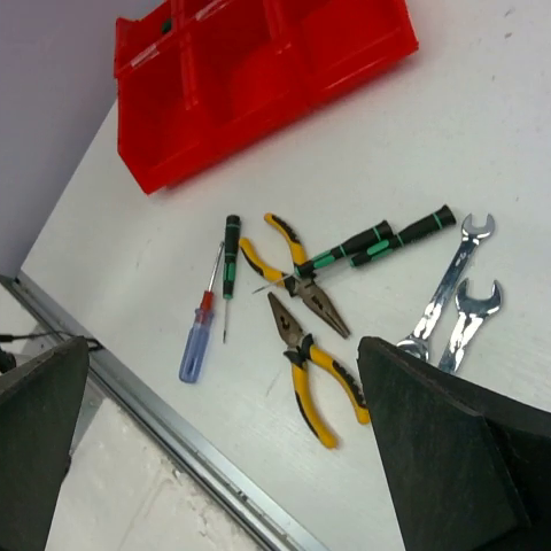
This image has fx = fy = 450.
how far left or right do the fingers have to go to be in line with the blue screwdriver

Left 1.2 inches.

my fingertips and the wrench at pixel [457, 266]: how far apart?

12.1 inches.

How far ahead of the fingertips is the blue screwdriver, measured along the gripper's pointing direction?

7.8 inches.

